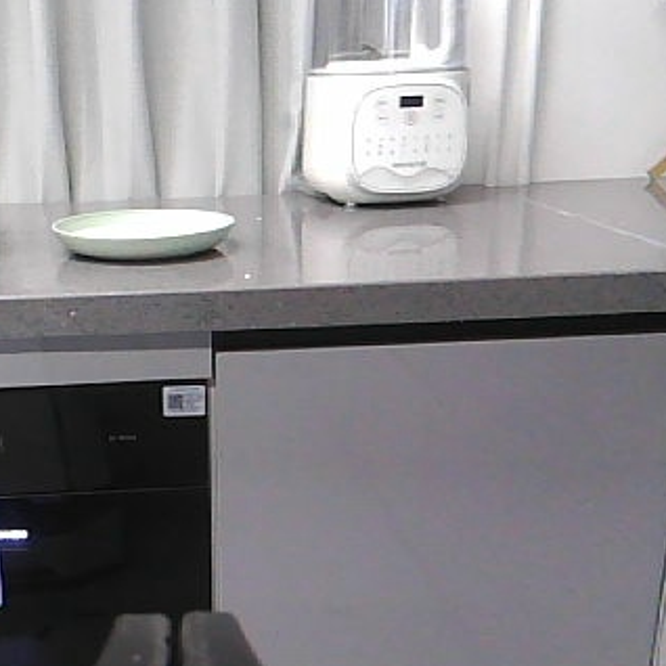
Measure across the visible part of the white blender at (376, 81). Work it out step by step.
Real size ≈ 20.2 cm
Edge pixels: (306, 81), (465, 81)
Size in the image = 465 − 306 = 159 px
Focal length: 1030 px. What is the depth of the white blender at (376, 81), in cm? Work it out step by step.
Depth = focal length × real size ÷ size in the image = 1030 × 20.2 ÷ 159 = 130.9 cm
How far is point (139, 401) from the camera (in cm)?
97.3
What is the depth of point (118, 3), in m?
1.410
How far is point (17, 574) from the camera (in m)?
1.031
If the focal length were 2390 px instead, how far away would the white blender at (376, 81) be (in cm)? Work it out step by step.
Depth = focal length × real size ÷ size in the image = 2390 × 20.2 ÷ 159 = 303.6 cm
